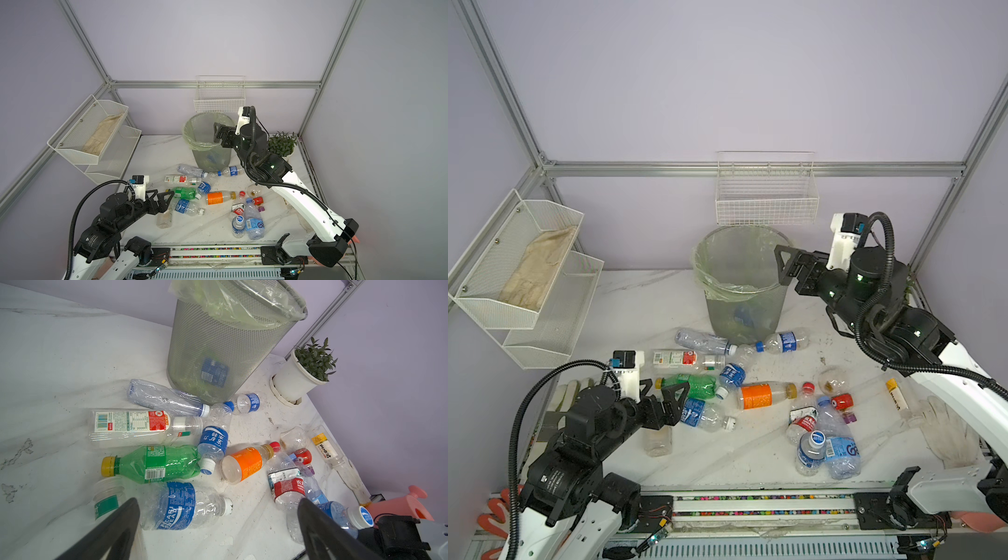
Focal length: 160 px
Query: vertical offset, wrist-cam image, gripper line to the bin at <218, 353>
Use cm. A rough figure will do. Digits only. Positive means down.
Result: -6
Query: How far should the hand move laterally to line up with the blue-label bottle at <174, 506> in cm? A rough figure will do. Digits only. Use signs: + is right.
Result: -7
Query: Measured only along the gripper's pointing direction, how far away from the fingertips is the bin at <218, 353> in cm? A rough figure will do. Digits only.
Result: 27
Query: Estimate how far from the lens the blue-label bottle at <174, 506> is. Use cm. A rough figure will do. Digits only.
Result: 24
